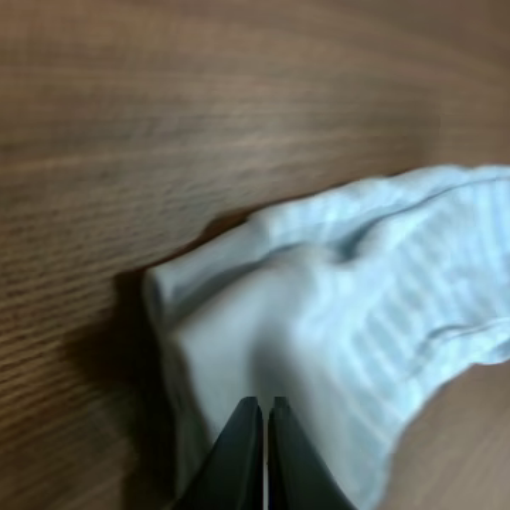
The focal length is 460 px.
* **the cloth at pixel (x=421, y=274) lateral displacement:** right: 6.1 centimeters
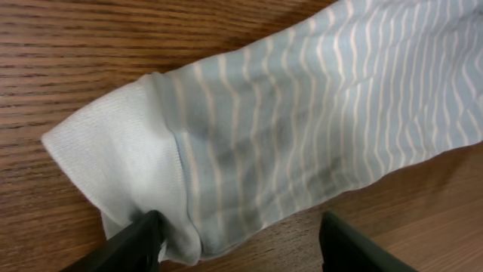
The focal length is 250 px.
* **the garment at pixel (x=227, y=142) lateral displacement:** left: 0.5 centimeters
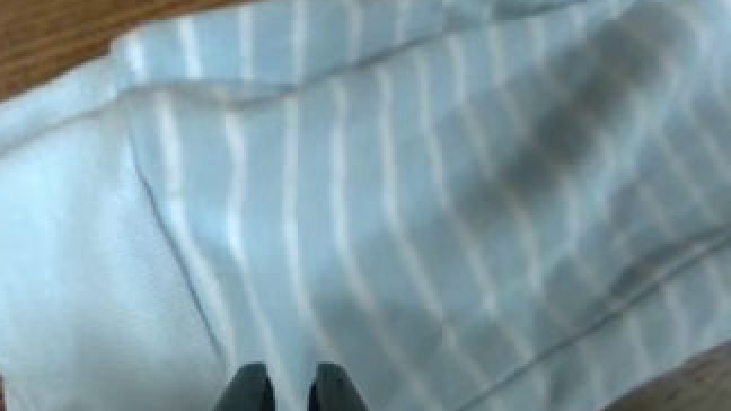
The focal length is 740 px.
* **the garment at pixel (x=474, y=179) lateral displacement:** right: 3.5 centimeters
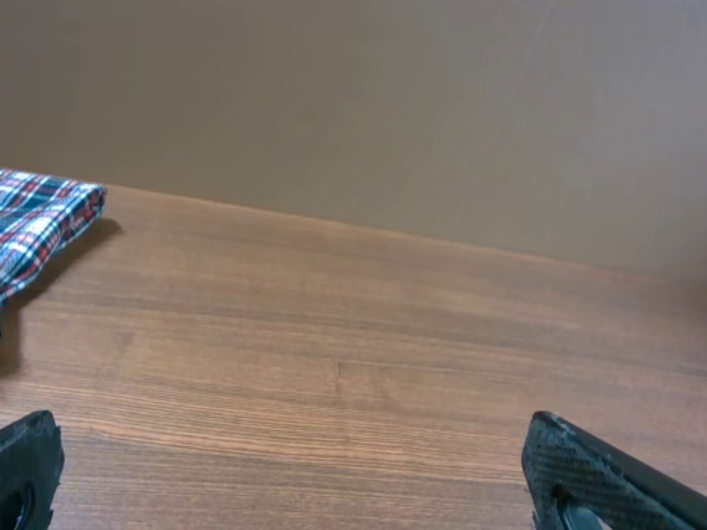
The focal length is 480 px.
* **the cloth at pixel (x=39, y=208) lateral displacement:** left: 23.5 centimeters
